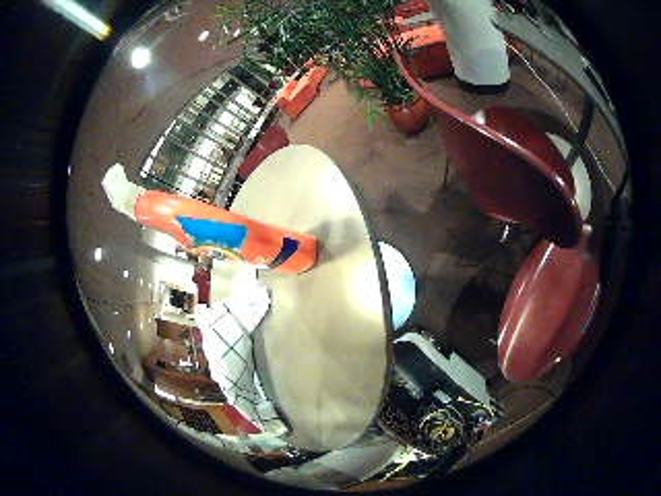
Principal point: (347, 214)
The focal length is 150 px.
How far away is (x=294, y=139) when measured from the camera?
2.768 meters

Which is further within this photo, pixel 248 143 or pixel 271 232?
pixel 248 143

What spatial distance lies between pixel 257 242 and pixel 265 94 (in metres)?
6.919

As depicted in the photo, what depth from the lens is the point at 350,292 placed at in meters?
0.153

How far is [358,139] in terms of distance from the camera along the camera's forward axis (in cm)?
158.9

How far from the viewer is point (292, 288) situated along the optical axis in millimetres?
207

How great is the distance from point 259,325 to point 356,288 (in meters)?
0.243

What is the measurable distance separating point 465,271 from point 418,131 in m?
1.103

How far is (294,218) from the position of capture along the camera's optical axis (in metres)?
0.262

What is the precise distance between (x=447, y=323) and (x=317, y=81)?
4880 millimetres

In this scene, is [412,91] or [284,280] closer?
[284,280]

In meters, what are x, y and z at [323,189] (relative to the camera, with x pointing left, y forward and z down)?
(0.042, 0.240, -0.029)

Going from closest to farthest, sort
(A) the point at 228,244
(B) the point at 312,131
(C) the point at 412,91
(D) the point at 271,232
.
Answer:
1. (A) the point at 228,244
2. (D) the point at 271,232
3. (C) the point at 412,91
4. (B) the point at 312,131

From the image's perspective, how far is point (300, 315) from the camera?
7.09 inches

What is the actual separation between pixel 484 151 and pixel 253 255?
10.62 inches

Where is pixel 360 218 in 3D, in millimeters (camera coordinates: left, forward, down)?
(-12, 179, 12)

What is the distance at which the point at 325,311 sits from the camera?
16.2 centimetres

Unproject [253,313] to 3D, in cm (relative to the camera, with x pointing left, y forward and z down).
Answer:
(17.7, 21.9, 19.3)

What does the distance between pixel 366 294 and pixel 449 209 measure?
0.914m

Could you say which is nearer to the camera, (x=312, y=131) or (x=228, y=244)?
(x=228, y=244)

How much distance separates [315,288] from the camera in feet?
0.600

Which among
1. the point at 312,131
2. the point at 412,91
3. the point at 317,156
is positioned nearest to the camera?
the point at 317,156

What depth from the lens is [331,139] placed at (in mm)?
1920
